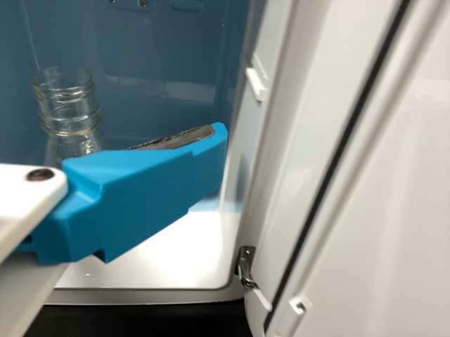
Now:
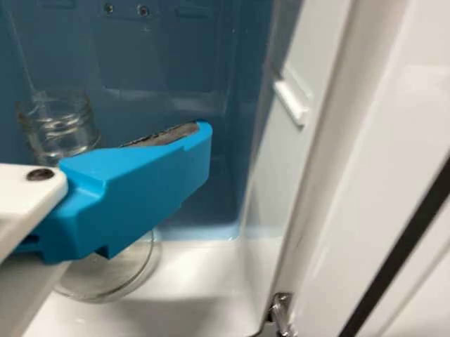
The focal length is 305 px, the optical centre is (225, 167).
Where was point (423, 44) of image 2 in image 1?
[337, 38]
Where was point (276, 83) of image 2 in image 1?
[247, 69]
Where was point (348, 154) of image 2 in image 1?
[292, 123]
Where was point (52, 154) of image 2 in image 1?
[58, 119]
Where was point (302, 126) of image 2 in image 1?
[261, 101]
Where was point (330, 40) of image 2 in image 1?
[278, 33]
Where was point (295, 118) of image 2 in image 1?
[257, 95]
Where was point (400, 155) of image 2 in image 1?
[323, 121]
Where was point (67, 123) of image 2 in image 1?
[72, 94]
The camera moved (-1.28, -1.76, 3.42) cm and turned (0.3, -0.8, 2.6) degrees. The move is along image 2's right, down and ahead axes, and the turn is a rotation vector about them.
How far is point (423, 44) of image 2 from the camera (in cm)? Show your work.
Match in image 1: (337, 38)
Lens distortion: small
Corrected for the turn = (337, 38) rotated by (-0.3, 0.8, -2.6) degrees = (336, 34)
Shift in x = 336 − 423 = -87 px
Pixels from centre = 336 − 225 = 111 px
Depth = (focal length × move right − pixels from centre × move ahead) / shift = (305 × (-1.28) − 111 × 3.42) / (-87) = (-390.4 − 379.62) / (-87) = -770.02 / (-87) = 8.9 cm
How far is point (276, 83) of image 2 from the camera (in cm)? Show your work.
Match in image 1: (247, 69)
Lens distortion: small
Corrected for the turn = (247, 69) rotated by (-0.3, 0.8, -2.6) degrees = (247, 70)
Shift in x = 247 − 276 = -29 px
Pixels from centre = 247 − 225 = 22 px
Depth = (focal length × move right − pixels from centre × move ahead) / shift = (305 × (-1.28) − 22 × 3.42) / (-29) = (-390.4 − 75.24) / (-29) = -465.64 / (-29) = 16.1 cm
